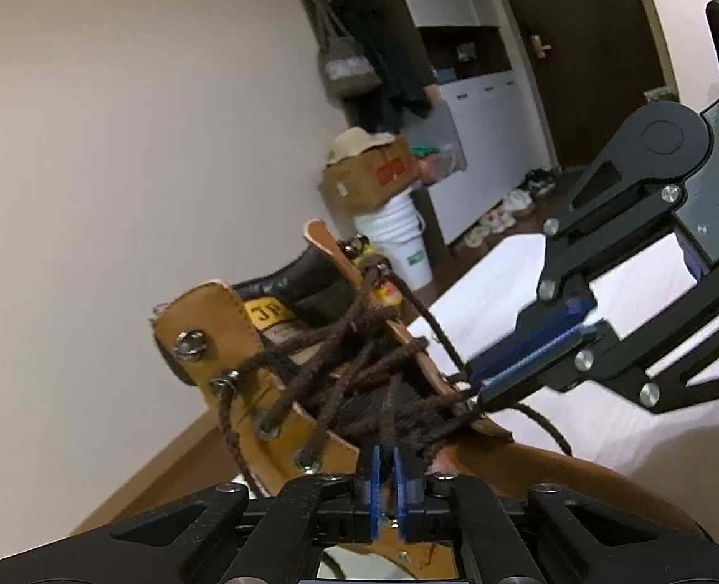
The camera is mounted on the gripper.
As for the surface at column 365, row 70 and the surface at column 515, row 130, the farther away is the surface at column 515, row 130.
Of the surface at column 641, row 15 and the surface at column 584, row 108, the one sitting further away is the surface at column 584, row 108.
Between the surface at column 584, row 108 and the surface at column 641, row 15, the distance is 0.86 meters.
